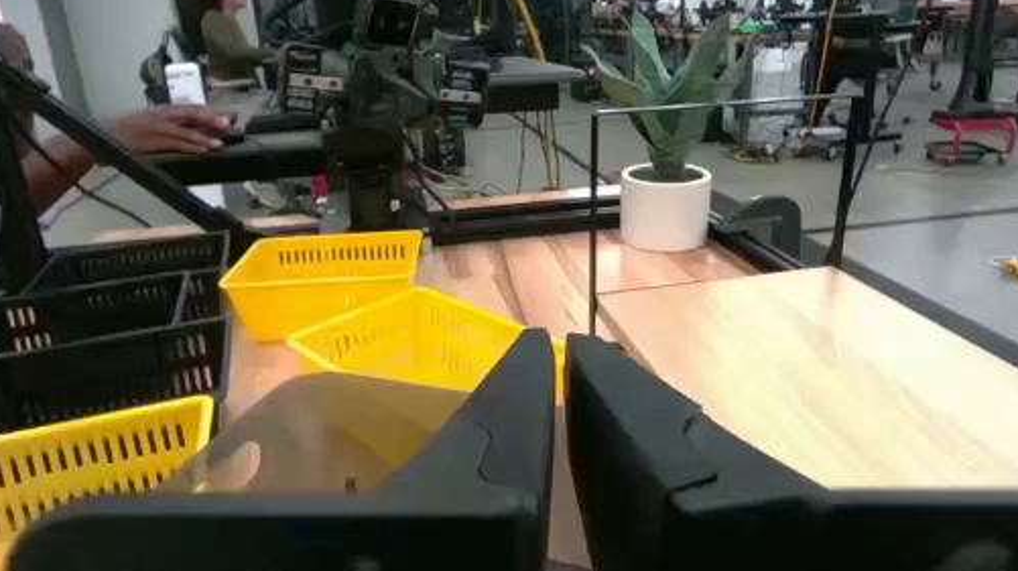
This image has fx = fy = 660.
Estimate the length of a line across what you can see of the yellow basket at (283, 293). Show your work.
Real span ≈ 17.0 cm
Opposite edges: (234, 304), (415, 231)
Span in the image = √((415 - 234)² + (304 - 231)²) = 195 px
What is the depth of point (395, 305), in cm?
48.1
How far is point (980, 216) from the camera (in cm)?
312.0
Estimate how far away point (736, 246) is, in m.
0.671
